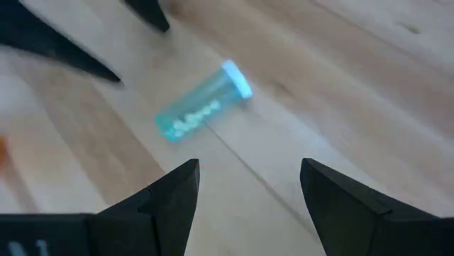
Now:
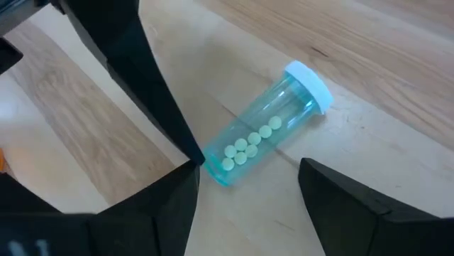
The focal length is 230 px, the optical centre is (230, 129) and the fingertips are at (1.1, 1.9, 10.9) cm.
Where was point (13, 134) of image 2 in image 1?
[15, 121]
